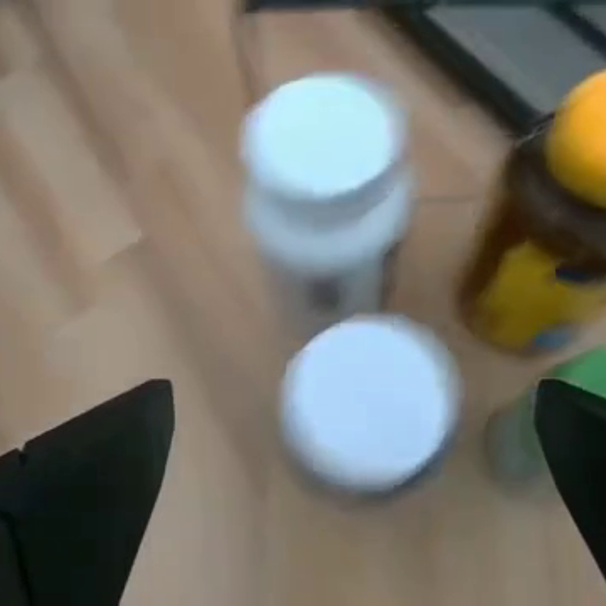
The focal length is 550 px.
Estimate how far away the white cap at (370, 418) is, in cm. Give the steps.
Physical size ≈ 5.1 cm
Endpoints: (370, 317), (370, 490)
Size in the image = 490 − 317 = 173 px
Depth = focal length × physical size ÷ size in the image = 550 × 5.1 ÷ 173 = 16.2 cm
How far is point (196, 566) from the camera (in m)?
0.292
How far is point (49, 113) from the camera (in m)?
0.423
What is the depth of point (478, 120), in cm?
39.1
